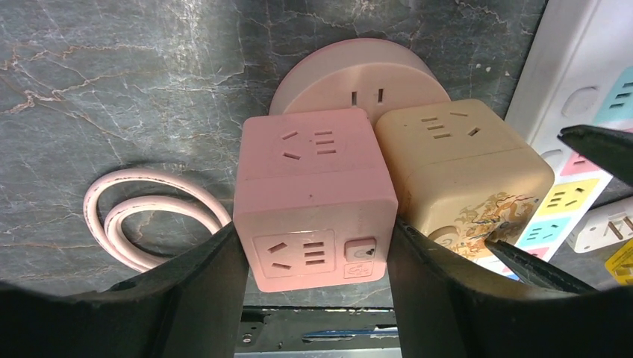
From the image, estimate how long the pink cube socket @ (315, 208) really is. 77 millimeters.
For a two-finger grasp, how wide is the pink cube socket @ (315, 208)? 55 millimeters.
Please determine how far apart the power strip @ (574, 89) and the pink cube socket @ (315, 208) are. 151 millimeters.
